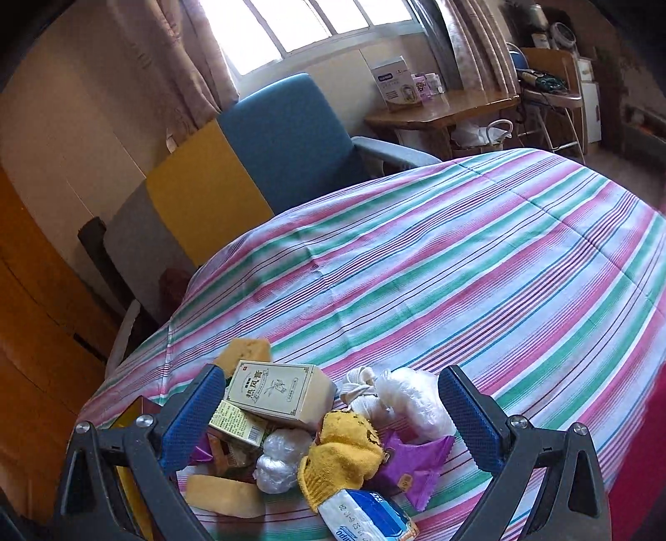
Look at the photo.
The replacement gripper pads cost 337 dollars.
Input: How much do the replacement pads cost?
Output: They cost 337 dollars.
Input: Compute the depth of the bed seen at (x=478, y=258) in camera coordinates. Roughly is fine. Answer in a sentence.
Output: The camera depth at the bed seen at (x=478, y=258) is 263 mm.
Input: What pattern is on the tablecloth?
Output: It has pink, green, blue and white stripes.
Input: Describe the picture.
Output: A gripper is held over a pile of small household items on a covered table, in a room with a chair and a bright window.
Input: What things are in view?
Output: A cloth-covered table with boxes, a yellow knitted item, white bundles and a purple packet, plus a chair, a wooden table, curtains and a window.
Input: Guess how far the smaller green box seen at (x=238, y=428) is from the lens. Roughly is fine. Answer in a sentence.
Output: The camera sees the smaller green box seen at (x=238, y=428) at a depth of 197 mm.
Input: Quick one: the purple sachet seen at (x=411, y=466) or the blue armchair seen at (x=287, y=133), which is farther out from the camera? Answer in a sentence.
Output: Between the blue armchair seen at (x=287, y=133) and the purple sachet seen at (x=411, y=466), the greater distance from the camera belongs to the blue armchair.
